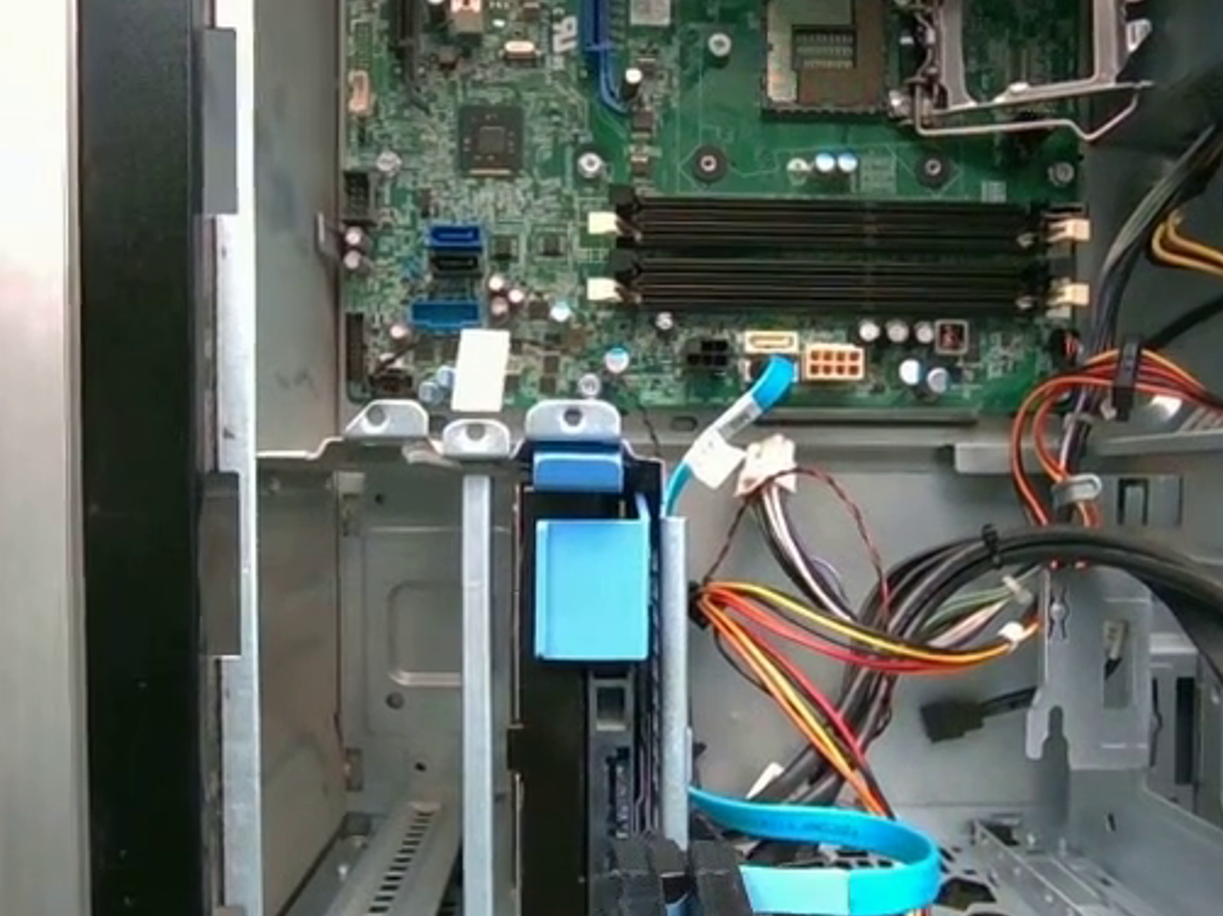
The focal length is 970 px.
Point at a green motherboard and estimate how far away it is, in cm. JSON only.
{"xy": [634, 79], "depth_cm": 30.3}
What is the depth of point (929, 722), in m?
0.34
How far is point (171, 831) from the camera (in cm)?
16.0
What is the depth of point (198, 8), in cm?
16.0
